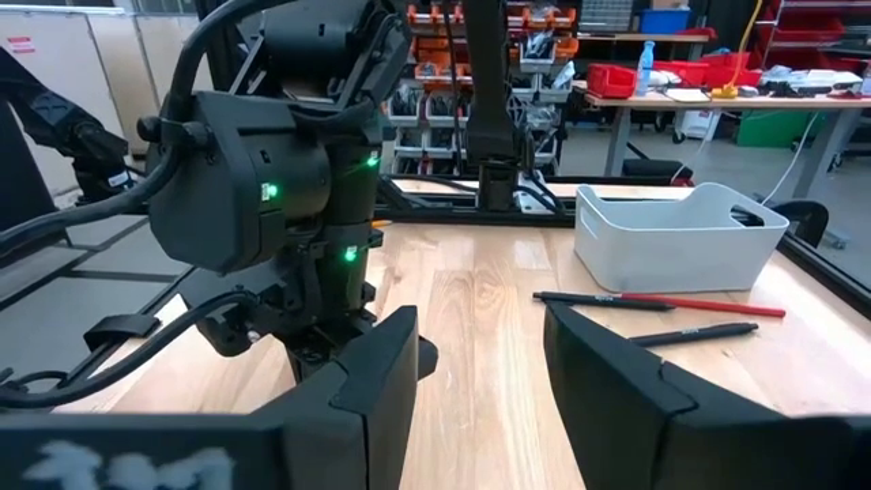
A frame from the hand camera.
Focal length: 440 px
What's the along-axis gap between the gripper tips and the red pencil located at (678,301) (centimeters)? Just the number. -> 31.3
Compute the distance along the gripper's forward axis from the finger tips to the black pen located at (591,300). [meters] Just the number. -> 0.315
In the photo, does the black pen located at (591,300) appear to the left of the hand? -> no
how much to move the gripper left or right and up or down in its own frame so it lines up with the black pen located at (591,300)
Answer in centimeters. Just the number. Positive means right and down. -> 14.9, 15.7
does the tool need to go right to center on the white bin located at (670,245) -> yes
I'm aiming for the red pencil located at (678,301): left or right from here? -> right
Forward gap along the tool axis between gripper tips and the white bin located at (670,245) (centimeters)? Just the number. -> 32.3
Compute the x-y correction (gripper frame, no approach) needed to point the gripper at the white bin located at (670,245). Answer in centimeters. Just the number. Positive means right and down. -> 22.5, 9.9
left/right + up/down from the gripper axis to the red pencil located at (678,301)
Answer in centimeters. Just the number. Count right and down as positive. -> 24.0, 15.8
